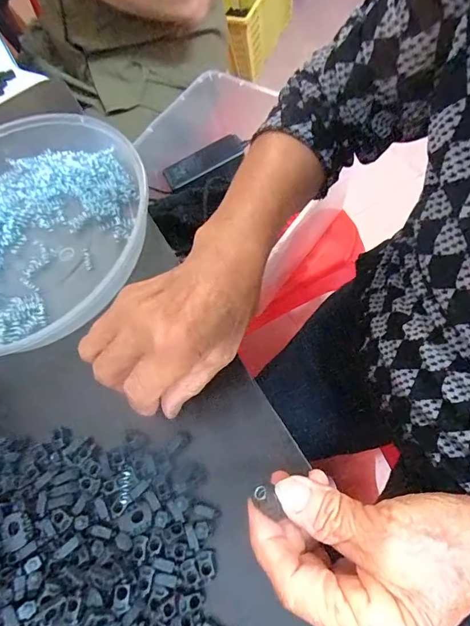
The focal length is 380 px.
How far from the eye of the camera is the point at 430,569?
14.7 centimetres

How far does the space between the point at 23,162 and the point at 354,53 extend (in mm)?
319

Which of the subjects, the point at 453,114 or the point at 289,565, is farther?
the point at 453,114

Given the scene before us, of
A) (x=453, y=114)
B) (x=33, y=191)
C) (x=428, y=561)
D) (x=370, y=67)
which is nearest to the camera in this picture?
(x=428, y=561)

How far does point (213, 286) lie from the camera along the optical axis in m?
0.224

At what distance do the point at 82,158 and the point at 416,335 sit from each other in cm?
33.9

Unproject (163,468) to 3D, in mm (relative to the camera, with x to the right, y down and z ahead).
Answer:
(-47, 102, 252)

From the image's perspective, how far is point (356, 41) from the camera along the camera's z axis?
261 mm

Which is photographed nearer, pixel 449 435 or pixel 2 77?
pixel 449 435

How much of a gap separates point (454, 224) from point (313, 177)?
0.381ft

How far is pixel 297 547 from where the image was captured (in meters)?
0.185

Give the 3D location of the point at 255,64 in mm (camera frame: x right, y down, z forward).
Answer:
(82, -966, 1514)

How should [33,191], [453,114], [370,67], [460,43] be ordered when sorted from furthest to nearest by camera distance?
[33,191] → [370,67] → [453,114] → [460,43]

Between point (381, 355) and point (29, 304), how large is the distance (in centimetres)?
29.7

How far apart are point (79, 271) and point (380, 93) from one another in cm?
27.1

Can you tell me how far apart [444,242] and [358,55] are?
140 mm

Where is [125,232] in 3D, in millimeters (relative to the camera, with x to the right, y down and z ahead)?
(-93, -69, 336)

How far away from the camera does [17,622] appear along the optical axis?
21.4 cm

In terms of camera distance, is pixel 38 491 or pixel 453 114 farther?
pixel 38 491

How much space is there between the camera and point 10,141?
0.388 metres

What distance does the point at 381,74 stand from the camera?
10.01 inches

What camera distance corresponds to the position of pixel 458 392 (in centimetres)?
25.8

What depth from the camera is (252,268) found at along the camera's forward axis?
23.3cm
